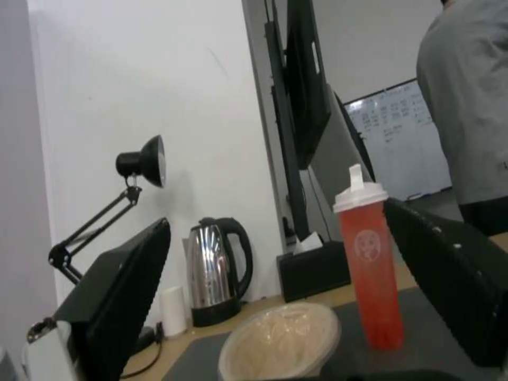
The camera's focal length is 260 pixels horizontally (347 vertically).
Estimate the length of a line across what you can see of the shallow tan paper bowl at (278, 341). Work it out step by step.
Actual size ≈ 15.3 cm
Edges: (223, 346), (340, 337)
Size in the image = √((340 - 223)² + (346 - 337)²) = 117 px
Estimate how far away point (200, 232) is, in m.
0.791
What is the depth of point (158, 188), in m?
0.950
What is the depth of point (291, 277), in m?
0.760
